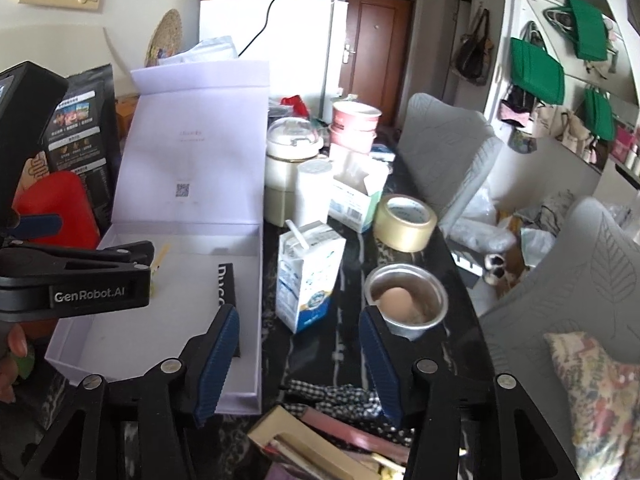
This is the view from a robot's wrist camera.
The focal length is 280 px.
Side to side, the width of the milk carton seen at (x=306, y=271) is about 61 millimeters.
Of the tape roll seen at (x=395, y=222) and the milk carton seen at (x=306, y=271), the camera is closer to the milk carton.
